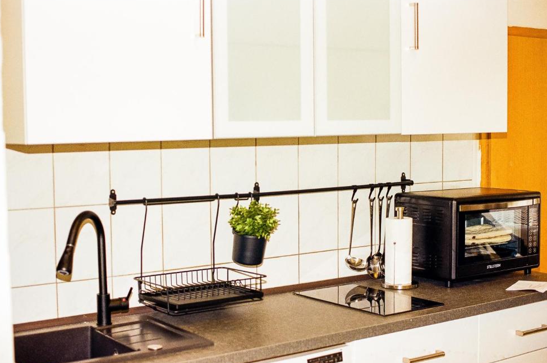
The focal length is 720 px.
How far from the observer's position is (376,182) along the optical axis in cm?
296

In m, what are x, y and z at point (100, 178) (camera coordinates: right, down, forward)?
(-0.56, -0.01, 2.30)

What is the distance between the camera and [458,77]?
2.67 metres

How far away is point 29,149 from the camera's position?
85.7 inches

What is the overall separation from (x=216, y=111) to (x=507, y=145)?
5.51ft

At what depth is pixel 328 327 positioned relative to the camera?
2.16 m

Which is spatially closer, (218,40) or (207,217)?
(218,40)

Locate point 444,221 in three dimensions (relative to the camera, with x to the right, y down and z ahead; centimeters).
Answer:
(64, 15, 268)

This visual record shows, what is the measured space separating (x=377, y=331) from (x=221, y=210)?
0.72m

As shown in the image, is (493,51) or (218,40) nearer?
(218,40)

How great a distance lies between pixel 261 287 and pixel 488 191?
1.05m

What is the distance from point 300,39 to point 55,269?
1068 mm

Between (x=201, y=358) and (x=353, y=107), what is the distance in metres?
1.02

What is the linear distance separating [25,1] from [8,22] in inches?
5.8

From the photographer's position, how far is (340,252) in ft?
9.42

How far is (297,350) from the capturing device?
2029 millimetres

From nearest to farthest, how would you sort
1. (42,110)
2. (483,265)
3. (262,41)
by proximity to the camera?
(42,110), (262,41), (483,265)

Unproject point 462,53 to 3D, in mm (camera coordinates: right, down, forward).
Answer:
(702, -475, 2669)

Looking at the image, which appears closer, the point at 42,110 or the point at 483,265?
the point at 42,110

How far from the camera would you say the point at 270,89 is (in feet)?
7.41

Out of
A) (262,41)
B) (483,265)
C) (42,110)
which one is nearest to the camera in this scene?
(42,110)

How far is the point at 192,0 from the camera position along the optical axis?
2.08 m

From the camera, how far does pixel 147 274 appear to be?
2406mm
